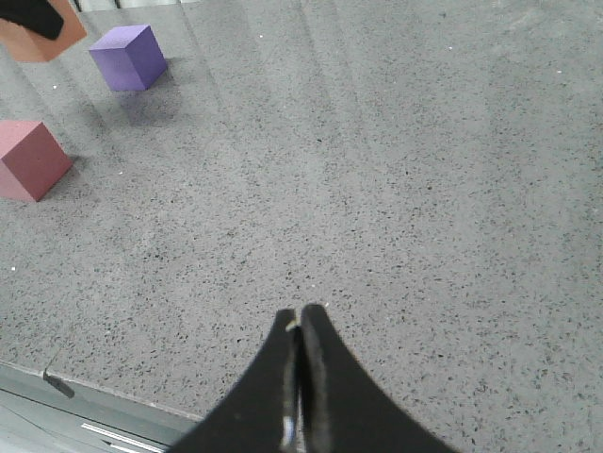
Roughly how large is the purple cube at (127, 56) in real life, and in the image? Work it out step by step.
True size ≈ 9.1 cm
Edge pixels: (114, 28), (144, 89)
Size in pixels = sqrt((144 - 114)^2 + (89 - 28)^2) = 68 px
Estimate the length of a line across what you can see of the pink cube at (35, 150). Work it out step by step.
True size ≈ 8.0 cm
Edge pixels: (35, 122), (35, 200)
Size in pixels = 200 - 122 = 78 px
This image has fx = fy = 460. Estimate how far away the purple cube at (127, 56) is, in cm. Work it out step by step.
Depth = focal length * true size / size in pixels = 460 * 9.1 / 68 = 61.6 cm
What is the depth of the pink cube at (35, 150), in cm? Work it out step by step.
Depth = focal length * true size / size in pixels = 460 * 8.0 / 78 = 47.2 cm
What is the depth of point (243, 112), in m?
0.52
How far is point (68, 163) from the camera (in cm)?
51.1
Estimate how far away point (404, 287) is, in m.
0.32
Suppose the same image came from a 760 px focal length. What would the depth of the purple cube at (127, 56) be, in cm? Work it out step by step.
Depth = focal length * true size / size in pixels = 760 * 9.1 / 68 = 101.7 cm
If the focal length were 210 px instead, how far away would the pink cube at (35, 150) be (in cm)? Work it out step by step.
Depth = focal length * true size / size in pixels = 210 * 8.0 / 78 = 21.5 cm
